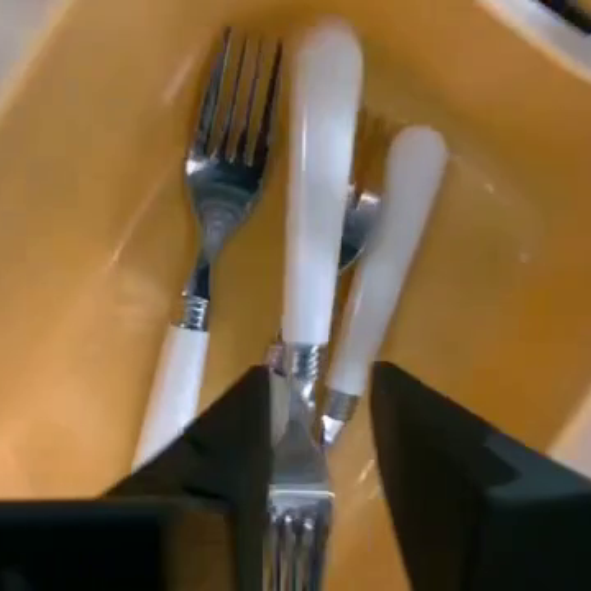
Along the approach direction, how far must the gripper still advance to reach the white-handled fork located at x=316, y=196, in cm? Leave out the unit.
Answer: 3.8
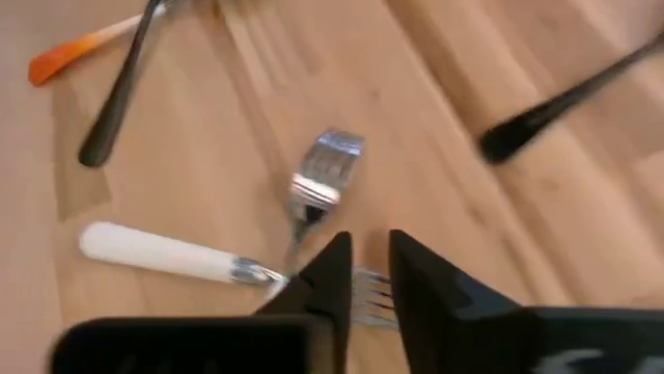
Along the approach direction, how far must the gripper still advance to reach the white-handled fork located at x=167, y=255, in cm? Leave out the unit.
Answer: 4.8
